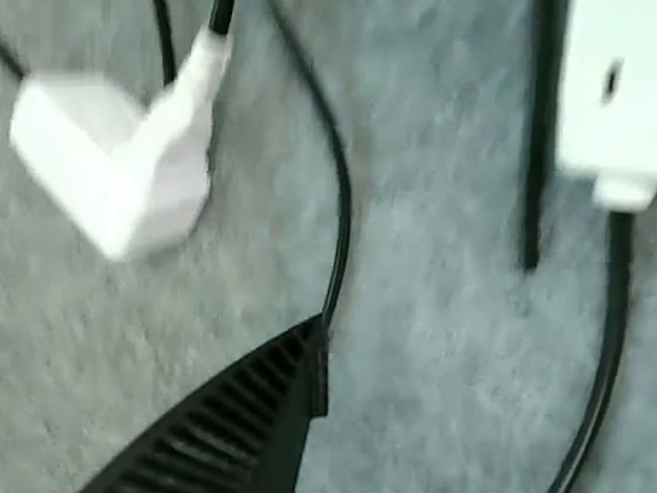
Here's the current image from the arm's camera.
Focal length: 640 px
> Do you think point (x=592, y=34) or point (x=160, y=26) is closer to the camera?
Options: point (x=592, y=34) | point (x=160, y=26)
point (x=592, y=34)
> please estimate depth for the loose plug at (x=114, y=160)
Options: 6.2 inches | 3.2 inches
6.2 inches
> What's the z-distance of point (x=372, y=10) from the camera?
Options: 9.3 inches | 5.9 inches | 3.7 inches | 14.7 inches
5.9 inches
